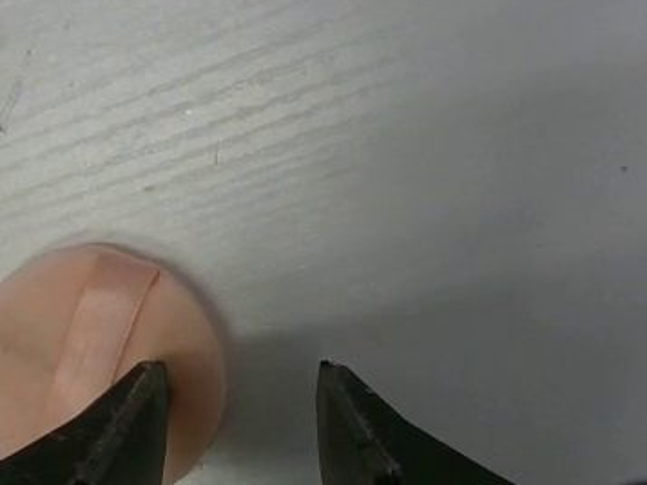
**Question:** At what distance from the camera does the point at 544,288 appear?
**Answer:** Around 147 millimetres.

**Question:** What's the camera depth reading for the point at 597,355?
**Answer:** Around 148 millimetres.

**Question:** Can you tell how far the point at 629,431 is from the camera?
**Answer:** Around 149 millimetres.

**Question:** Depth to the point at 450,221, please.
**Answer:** Around 146 millimetres.

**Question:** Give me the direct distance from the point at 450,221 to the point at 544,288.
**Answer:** Around 23 millimetres.

